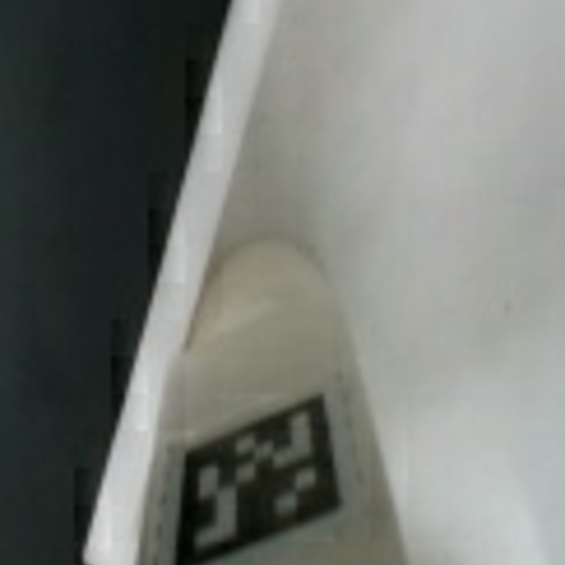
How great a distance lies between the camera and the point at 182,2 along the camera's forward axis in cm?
14.5

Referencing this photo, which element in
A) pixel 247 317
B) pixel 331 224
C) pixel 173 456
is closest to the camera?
pixel 173 456

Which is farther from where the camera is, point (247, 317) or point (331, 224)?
point (331, 224)

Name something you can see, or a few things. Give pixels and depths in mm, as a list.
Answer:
- leg [270,534]: 83 mm

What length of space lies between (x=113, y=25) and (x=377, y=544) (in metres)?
0.09

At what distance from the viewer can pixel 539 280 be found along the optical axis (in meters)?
0.16

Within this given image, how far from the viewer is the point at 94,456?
159 millimetres

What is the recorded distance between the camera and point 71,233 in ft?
0.50

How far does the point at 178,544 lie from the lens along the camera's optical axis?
87mm

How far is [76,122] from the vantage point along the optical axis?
0.15 metres

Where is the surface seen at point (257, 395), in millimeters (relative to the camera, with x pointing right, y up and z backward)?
(-4, -9, -108)

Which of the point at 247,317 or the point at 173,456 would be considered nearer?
the point at 173,456

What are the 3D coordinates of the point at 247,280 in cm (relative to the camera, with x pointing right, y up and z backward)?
(-0.7, 0.0, -14.1)

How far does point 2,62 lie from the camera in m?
0.14

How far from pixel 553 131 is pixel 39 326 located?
108 mm

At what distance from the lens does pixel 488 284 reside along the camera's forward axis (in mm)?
155
